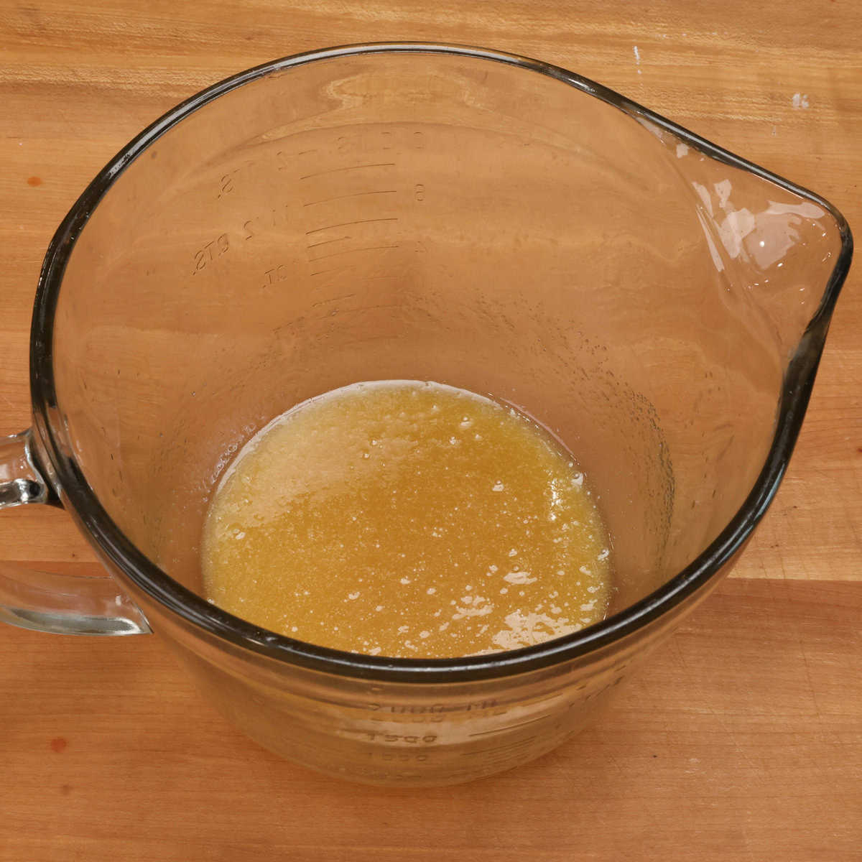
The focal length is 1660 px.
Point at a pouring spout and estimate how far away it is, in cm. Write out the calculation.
Position in the image: (771, 243)
Opposite edges: (686, 148), (827, 326)
Apparent size = √((827 - 686)² + (326 - 148)²) = 227 px
Physical size ≈ 6.4 cm
Distance = focal length · physical size / apparent size = 1660 · 6.4 / 227 = 46.8 cm
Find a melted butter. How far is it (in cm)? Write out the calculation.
Position in the image: (409, 525)
Opposite edges: (208, 511), (608, 542)
Apparent size = √((608 - 208)² + (542 - 511)²) = 401 px
Physical size ≈ 12.9 cm
Distance = focal length · physical size / apparent size = 1660 · 12.9 / 401 = 53.4 cm
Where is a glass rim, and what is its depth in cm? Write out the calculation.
Position in the image: (380, 663)
Opposite edges: (36, 409), (796, 427)
Apparent size = √((796 - 36)² + (427 - 409)²) = 760 px
Physical size ≈ 19.0 cm
Distance = focal length · physical size / apparent size = 1660 · 19.0 / 760 = 41.5 cm
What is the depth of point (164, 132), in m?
0.47
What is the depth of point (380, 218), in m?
0.56
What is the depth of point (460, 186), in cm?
54.9
